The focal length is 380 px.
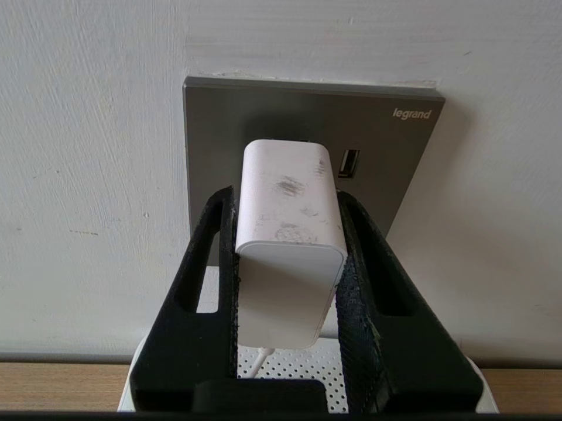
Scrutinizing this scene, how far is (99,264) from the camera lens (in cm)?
18.8

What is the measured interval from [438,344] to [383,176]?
0.284ft

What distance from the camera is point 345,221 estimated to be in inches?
4.45

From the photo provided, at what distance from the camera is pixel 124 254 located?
0.184 m

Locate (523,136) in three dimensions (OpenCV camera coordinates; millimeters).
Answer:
(93, -29, 154)

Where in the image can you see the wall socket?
(372,134)

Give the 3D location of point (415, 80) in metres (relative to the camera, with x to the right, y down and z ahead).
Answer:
(0.046, -0.045, 0.135)

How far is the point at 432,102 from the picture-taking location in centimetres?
13.2

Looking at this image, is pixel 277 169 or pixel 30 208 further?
pixel 30 208

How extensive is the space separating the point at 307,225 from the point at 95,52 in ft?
0.292

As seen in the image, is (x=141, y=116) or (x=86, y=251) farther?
(x=86, y=251)

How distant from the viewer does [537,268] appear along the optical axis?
0.212m

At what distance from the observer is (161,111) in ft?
0.444

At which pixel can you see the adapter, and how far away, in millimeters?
(286, 204), 108 millimeters

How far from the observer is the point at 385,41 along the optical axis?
12.5cm

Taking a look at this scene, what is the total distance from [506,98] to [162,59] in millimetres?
122

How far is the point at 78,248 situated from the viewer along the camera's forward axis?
179mm

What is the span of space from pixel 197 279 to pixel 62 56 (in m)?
0.090
